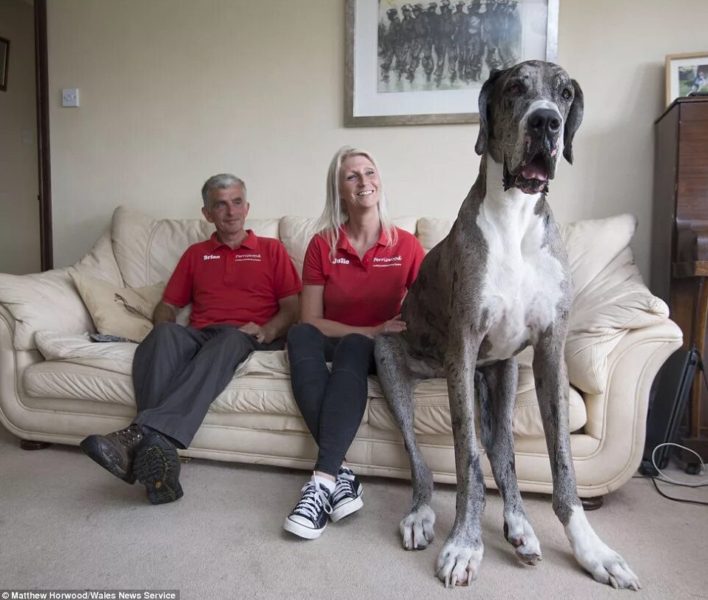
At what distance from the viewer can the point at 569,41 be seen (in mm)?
2554

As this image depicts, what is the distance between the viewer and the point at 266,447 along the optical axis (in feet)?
6.24

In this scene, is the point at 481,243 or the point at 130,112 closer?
the point at 481,243

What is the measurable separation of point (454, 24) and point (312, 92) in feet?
2.51

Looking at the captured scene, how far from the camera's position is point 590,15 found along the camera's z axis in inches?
99.3

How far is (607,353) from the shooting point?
164cm

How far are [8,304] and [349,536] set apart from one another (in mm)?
1552

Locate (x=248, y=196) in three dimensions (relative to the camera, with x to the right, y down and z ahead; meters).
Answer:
(-0.57, -0.56, 3.01)

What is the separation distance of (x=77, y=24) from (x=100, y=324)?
6.41 ft

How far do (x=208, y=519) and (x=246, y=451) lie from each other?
0.36 meters

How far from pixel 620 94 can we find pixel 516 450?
176 cm

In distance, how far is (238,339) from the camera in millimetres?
1982

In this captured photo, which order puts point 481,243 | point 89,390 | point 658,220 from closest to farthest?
point 481,243, point 89,390, point 658,220

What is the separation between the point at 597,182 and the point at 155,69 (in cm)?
239

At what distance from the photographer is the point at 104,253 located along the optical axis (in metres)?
2.78

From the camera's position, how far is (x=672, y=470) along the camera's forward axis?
202cm

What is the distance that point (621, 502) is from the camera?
1.74 meters

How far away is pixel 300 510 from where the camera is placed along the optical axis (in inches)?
58.1

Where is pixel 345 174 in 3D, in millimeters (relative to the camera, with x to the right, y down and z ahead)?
(-33, -465, 2080)

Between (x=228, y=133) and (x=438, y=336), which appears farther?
(x=228, y=133)

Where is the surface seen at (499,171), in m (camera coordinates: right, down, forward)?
(0.35, -0.30, 1.32)

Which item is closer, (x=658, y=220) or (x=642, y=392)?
(x=642, y=392)

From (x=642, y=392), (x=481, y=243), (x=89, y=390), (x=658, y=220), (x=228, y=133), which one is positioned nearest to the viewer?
(x=481, y=243)
